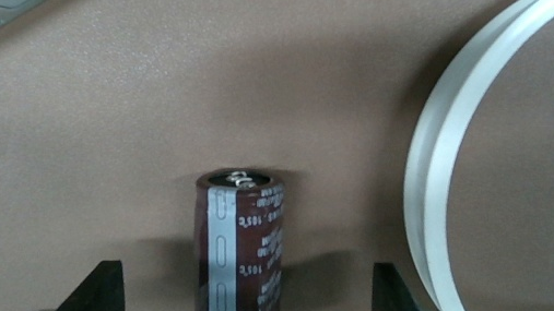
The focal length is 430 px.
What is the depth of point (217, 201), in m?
0.13
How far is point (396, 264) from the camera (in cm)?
16.2
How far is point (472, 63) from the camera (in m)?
0.13
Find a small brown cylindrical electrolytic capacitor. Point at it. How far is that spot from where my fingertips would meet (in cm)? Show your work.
Where the fingertips would meet: at (247, 285), depth ≈ 16.4 cm
Small brown cylindrical electrolytic capacitor: at (238, 202), depth ≈ 13.2 cm
Ahead = object depth − fingertip depth = 13.2 − 16.4 = -3.2 cm
Right of the fingertips ≈ -0.1 cm
Down from the fingertips ≈ -3.8 cm
Straight-line distance = √(ahead² + right² + down²) = √((-3.2)² + (-0.1)² + (-3.8)²) = 5.0 cm
